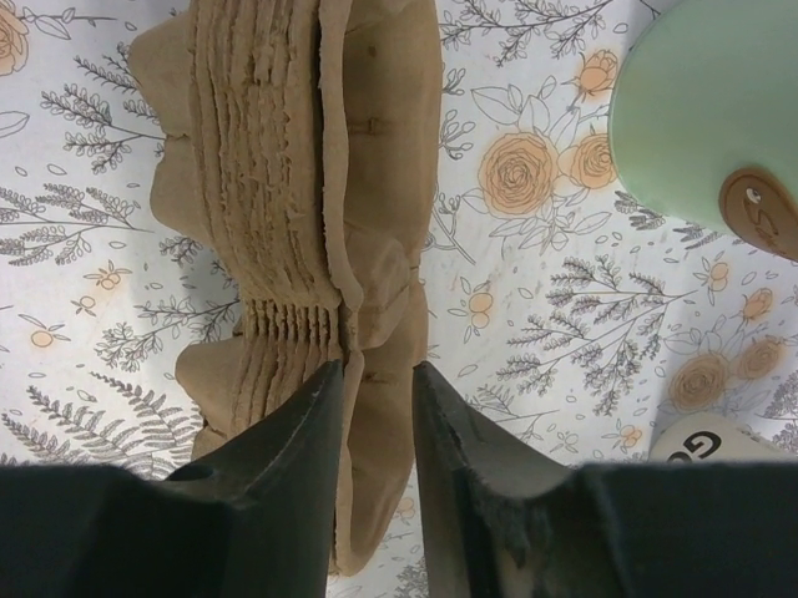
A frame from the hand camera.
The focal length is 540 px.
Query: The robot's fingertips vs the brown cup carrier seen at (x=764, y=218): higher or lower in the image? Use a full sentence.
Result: In the image, the robot's fingertips appear lower than the brown cup carrier seen at (x=764, y=218).
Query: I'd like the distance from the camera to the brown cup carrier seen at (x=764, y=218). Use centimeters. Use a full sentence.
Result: By my estimate, the brown cup carrier seen at (x=764, y=218) is 18.4 cm from the camera.
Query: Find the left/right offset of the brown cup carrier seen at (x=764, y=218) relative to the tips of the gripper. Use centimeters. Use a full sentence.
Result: The left/right gap between the gripper fingers and the brown cup carrier seen at (x=764, y=218) measures 13.3 cm to the right.
